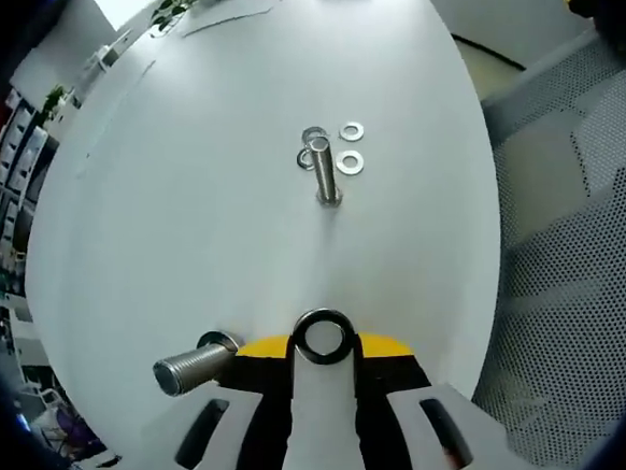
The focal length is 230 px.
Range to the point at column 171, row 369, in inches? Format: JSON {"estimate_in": 2.9}
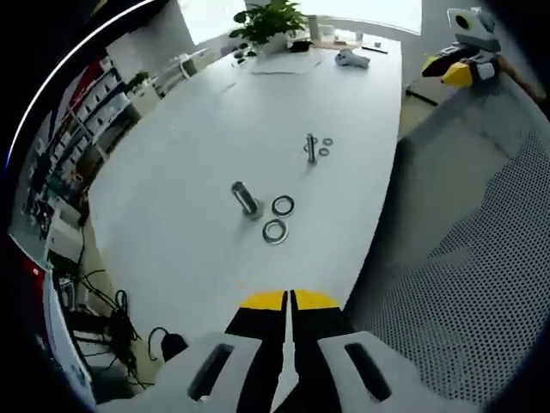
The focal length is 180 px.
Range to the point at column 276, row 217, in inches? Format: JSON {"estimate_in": 10.3}
